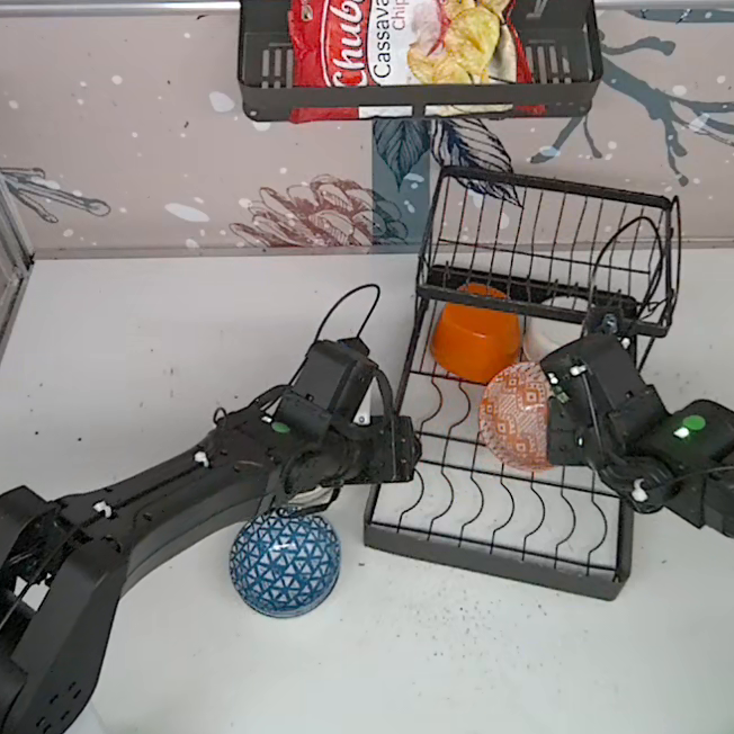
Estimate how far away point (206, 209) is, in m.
1.230
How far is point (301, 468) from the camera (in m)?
0.655
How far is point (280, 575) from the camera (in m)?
0.881
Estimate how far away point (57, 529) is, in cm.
49.6
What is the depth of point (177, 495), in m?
0.550
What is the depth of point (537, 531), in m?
0.919
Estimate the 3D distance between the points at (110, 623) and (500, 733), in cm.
49.5
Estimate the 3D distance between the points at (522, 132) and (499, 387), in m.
0.429
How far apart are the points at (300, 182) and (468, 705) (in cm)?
71.8
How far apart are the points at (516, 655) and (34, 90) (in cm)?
90.6
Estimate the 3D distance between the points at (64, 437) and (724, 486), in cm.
78.9
